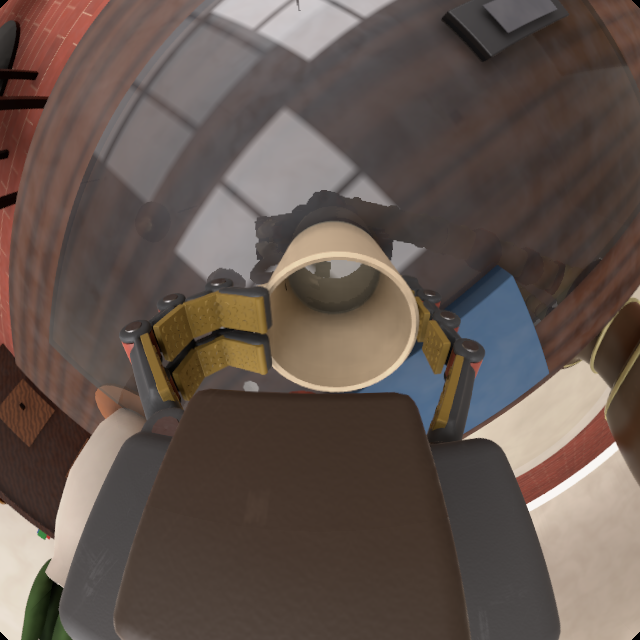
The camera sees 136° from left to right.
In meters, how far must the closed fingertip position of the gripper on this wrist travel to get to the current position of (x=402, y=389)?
0.14

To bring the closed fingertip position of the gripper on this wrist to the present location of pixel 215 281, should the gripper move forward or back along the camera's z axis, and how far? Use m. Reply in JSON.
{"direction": "back", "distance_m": 0.040}

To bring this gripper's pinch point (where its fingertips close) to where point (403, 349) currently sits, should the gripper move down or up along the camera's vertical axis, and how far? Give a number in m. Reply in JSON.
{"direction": "down", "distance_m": 0.033}

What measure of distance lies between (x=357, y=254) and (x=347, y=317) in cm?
10.9

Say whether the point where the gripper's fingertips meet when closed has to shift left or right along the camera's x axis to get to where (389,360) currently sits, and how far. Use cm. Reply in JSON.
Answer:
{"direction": "right", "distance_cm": 4.1}

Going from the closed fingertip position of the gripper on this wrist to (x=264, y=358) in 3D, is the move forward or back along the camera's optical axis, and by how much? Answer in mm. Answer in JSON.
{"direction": "back", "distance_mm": 37}

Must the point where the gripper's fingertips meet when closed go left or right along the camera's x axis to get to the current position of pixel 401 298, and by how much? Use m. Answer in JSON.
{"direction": "right", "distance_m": 0.047}

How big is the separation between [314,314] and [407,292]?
11.0 cm

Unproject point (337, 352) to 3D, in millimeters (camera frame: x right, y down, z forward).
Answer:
(12, 23, 186)

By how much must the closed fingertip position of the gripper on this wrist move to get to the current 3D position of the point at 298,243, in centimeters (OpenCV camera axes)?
(-1.2, -3.0, -1.1)

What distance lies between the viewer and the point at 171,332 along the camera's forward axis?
0.10 meters

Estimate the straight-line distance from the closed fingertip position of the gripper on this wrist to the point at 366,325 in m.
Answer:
0.05

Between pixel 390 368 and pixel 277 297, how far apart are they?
3.35 inches

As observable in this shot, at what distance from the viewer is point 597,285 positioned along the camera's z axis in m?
0.21

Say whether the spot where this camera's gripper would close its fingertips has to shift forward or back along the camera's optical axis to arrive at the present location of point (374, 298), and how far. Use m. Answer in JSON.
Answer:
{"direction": "forward", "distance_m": 0.044}

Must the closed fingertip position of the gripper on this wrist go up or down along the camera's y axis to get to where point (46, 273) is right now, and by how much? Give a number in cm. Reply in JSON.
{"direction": "up", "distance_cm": 4.5}

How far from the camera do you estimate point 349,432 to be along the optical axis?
0.092ft

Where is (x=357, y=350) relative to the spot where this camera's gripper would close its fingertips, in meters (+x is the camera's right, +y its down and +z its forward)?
(0.026, 0.037, 0.014)

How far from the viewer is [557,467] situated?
5.307 feet

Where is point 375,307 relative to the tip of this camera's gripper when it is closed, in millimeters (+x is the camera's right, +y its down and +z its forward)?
(43, 7, 35)
